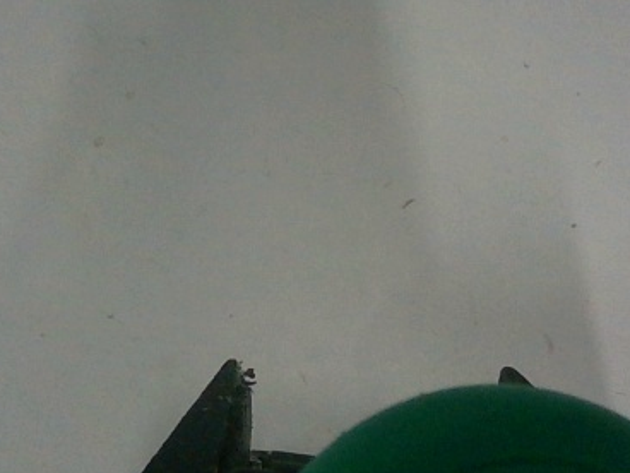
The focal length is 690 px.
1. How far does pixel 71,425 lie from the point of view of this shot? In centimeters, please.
Depth: 11.9 cm.
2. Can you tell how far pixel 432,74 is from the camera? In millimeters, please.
Depth: 146 mm.
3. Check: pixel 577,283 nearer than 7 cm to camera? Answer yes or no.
No
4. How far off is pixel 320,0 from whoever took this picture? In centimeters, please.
It's 15.3 cm away.
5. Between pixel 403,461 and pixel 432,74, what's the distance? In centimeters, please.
Roughly 10.1 cm in a straight line.
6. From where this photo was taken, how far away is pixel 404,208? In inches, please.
The depth is 5.3 in.
